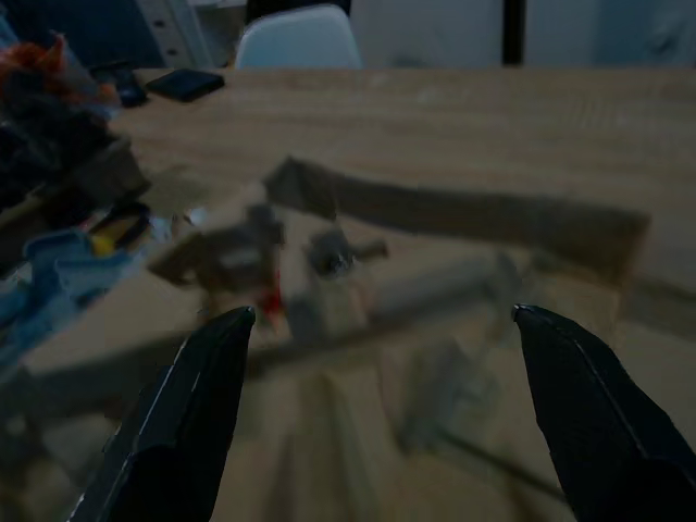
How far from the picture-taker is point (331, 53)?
82.3 cm

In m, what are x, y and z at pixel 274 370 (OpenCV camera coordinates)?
(-0.034, 0.054, 0.209)

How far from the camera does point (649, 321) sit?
17.6 centimetres

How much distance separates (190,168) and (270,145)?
8.7cm

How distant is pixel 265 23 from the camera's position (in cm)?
84.9

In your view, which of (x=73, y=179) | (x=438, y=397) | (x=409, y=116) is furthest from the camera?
(x=409, y=116)

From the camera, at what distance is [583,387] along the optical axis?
7.7 centimetres

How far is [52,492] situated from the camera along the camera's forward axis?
185 mm

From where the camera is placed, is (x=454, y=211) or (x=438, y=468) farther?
(x=454, y=211)

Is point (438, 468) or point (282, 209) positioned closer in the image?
point (438, 468)

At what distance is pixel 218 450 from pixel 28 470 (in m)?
0.177

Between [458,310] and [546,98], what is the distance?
30.6 cm

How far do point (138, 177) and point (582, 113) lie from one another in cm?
41.6

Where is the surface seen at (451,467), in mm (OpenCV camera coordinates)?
(36, 74, 153)

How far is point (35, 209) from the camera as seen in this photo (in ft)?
1.217

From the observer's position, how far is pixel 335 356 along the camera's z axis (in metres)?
0.201

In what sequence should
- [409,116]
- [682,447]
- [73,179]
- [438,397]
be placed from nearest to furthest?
[682,447] < [438,397] < [73,179] < [409,116]

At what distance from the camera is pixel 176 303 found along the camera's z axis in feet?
0.679

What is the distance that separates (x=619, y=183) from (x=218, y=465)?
11.95 inches

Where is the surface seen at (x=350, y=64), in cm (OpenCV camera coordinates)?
(0.7, -35.5, 81.6)

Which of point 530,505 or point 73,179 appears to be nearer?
point 530,505

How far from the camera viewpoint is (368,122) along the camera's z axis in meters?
0.462

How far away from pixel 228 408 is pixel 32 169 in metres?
0.363
